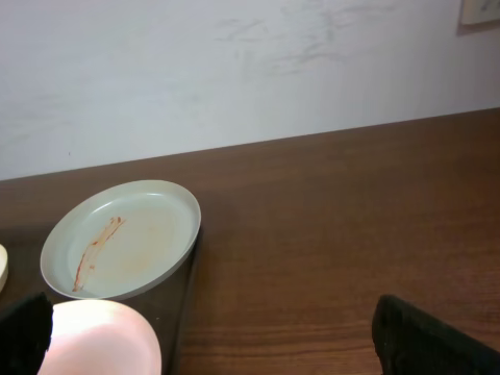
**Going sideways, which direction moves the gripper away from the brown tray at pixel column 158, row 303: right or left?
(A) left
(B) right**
B

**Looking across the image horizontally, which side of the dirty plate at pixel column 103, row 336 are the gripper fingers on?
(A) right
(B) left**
A

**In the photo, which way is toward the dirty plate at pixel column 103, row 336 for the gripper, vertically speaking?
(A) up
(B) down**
B

